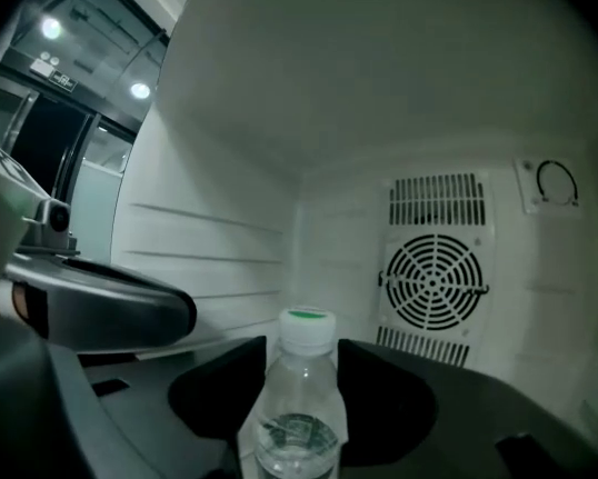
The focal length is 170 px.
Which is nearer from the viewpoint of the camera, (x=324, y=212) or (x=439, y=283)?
(x=439, y=283)

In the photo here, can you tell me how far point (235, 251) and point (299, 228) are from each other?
0.097m

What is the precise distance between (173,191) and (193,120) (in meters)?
0.075

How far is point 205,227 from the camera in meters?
0.155

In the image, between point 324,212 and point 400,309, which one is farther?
point 324,212

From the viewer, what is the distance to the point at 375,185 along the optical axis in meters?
0.170

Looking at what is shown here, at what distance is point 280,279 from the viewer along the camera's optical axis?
0.224 meters

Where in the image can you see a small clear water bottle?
(298,427)

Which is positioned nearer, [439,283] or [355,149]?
[439,283]

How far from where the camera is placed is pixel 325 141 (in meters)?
0.174

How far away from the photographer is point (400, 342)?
0.407 ft

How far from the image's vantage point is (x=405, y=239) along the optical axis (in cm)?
13.8

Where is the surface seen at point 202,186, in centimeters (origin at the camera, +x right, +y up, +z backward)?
(-9.6, 5.5, -15.3)

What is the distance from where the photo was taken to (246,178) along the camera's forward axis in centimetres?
18.8

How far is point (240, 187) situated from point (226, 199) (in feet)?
0.076

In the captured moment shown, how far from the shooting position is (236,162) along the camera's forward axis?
17.8cm

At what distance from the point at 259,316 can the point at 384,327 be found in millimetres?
147

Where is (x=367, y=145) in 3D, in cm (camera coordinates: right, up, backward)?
(7.4, 10.6, -16.6)

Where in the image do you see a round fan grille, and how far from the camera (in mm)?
(435,282), 108 mm
